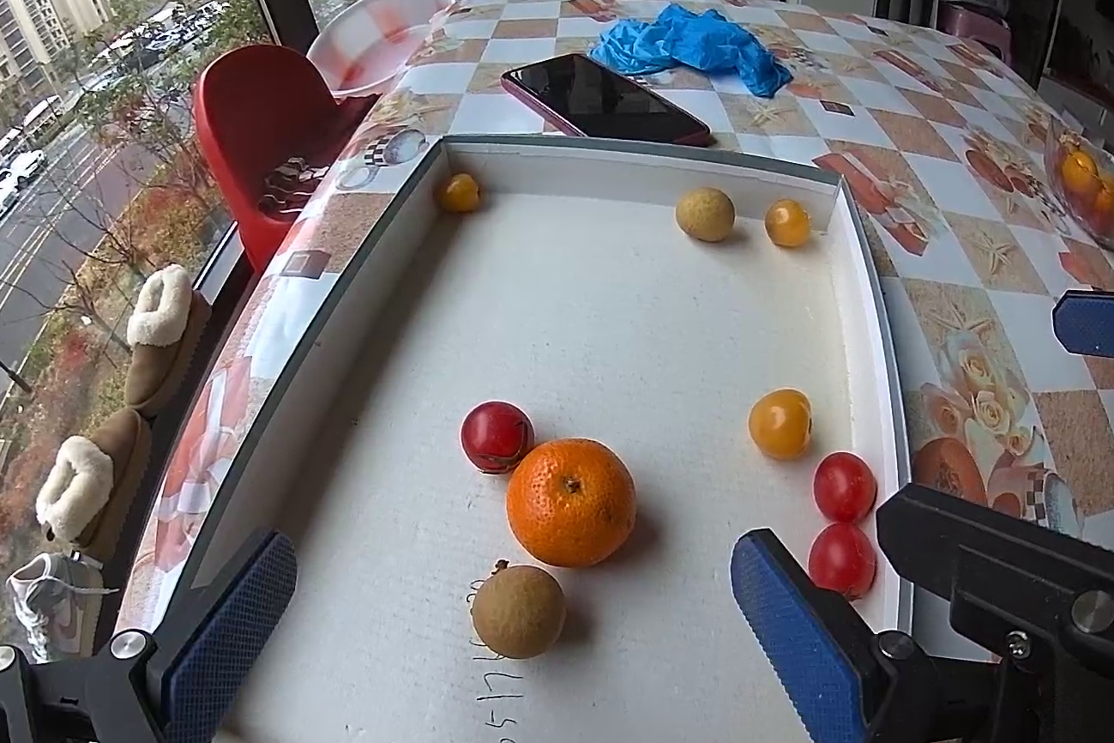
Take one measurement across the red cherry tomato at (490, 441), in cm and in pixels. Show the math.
Real size: about 2.3 cm
Opposite edges: (471, 463), (519, 408)
Size in pixels = sqrt((519 - 471)^2 + (463 - 408)^2) = 73 px
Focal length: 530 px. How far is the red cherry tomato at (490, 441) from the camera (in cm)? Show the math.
Depth = focal length * real size / size in pixels = 530 * 2.3 / 73 = 16.7 cm
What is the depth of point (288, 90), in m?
0.793
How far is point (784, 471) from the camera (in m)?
0.163
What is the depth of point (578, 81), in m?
0.334
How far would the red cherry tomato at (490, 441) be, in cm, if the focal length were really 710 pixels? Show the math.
Depth = focal length * real size / size in pixels = 710 * 2.3 / 73 = 22.4 cm
